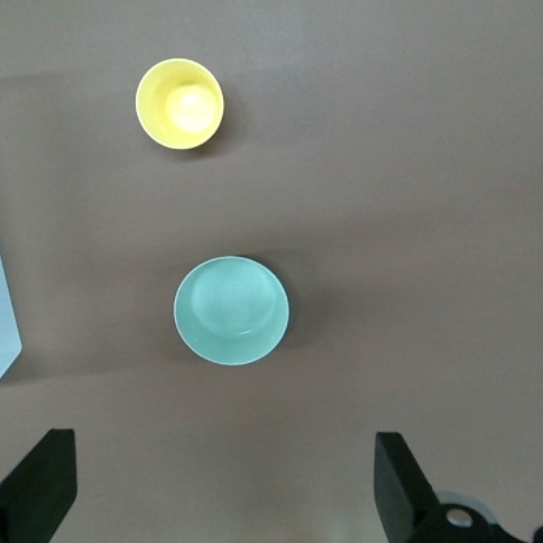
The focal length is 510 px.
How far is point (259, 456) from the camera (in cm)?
62.3
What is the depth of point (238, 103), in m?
0.517
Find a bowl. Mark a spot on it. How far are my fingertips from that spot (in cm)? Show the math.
Where the fingertips would meet: pixel (228, 439), depth ≈ 16.4 cm
Bowl: pixel (231, 302), depth ≈ 56.8 cm
Ahead = object depth - fingertip depth = 56.8 - 16.4 = 40.4 cm
Right of the fingertips ≈ -2.1 cm
Down from the fingertips ≈ -0.2 cm
Total distance = sqrt(ahead^2 + right^2 + down^2) = sqrt(40.4^2 + (-2.1)^2 + (-0.2)^2) = 40.5 cm
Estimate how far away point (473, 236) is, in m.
0.554
